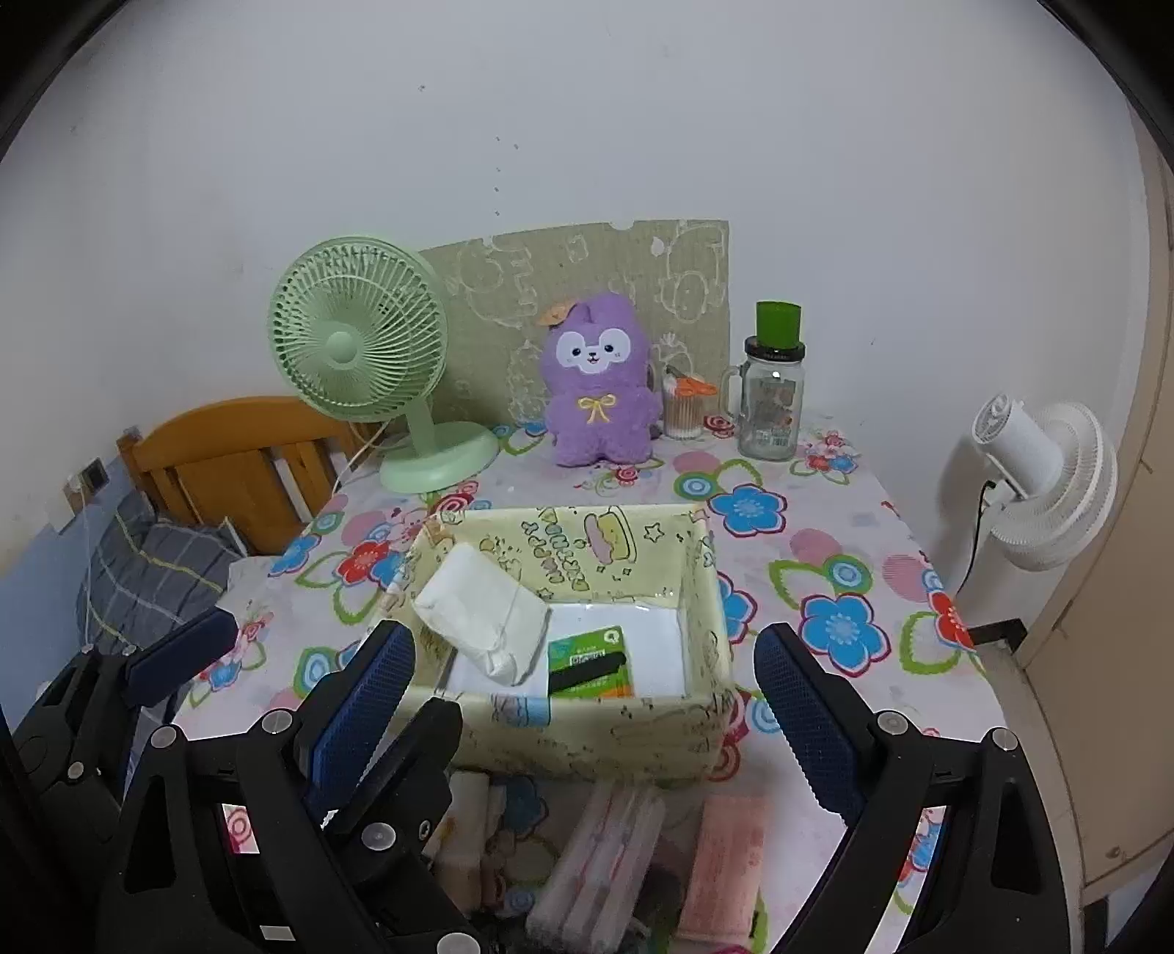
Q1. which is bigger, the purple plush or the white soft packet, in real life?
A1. The purple plush

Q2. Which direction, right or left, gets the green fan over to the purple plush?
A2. Right

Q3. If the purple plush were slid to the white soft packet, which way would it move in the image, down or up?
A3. Down

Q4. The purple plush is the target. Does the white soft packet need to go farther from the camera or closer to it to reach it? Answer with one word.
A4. Farther

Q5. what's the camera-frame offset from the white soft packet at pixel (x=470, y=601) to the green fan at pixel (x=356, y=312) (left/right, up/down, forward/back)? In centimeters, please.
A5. Left by 14.7 cm, up by 25.0 cm and forward by 8.6 cm

